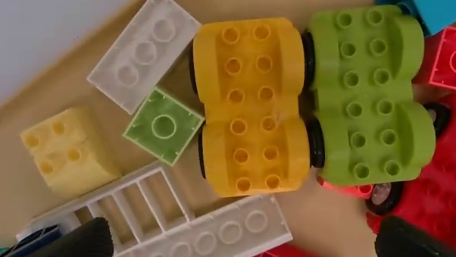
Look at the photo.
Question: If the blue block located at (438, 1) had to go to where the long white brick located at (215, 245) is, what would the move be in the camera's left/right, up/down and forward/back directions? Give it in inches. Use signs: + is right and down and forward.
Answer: [-4.6, 5.3, 0.8]

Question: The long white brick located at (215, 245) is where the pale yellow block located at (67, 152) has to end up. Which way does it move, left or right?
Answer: right

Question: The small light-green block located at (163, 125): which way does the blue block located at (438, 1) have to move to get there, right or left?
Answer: left

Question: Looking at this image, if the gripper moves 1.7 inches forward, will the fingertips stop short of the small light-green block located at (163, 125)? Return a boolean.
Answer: True

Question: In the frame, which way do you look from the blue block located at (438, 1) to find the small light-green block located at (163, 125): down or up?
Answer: down

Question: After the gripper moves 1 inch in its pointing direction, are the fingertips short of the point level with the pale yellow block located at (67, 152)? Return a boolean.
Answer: True

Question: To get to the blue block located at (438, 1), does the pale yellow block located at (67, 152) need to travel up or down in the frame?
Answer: up

